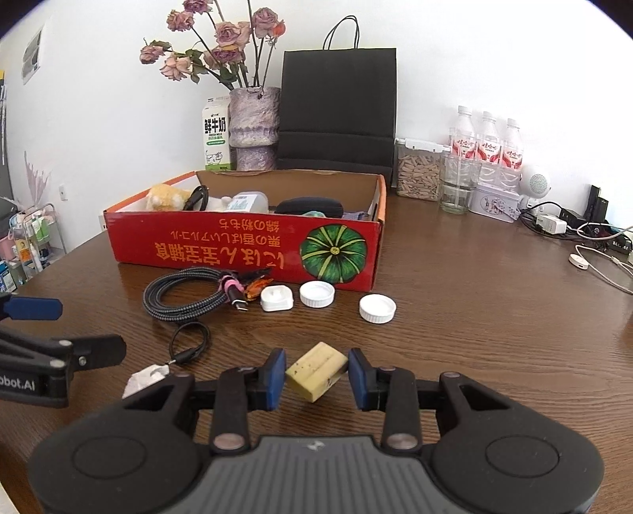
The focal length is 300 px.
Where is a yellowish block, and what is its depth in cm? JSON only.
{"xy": [316, 371], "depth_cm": 14.1}
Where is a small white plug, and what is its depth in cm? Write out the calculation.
Position in the image: (277, 298)
Edge pixels: (260, 298), (293, 298)
Apparent size = 293 - 260 = 33 px
Physical size ≈ 2.8 cm
Depth = focal length × physical size / apparent size = 300 × 2.8 / 33 = 25.5 cm
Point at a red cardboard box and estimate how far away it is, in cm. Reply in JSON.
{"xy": [237, 249], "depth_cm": 27.8}
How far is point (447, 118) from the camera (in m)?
0.57
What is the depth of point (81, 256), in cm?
35.2
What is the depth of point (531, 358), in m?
0.20
